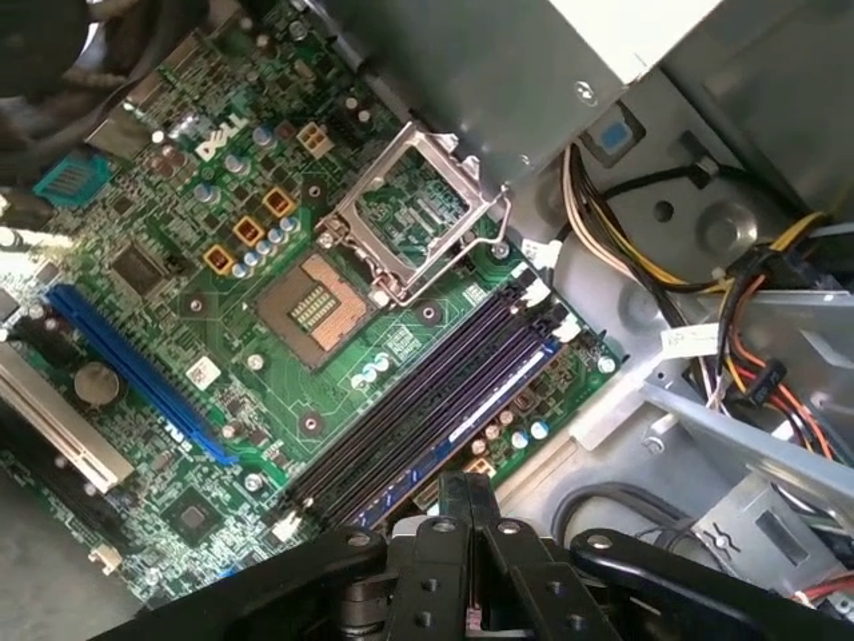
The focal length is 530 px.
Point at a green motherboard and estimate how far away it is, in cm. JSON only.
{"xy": [262, 323], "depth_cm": 24.0}
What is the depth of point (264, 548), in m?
0.249
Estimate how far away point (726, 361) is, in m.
0.216
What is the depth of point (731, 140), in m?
0.244
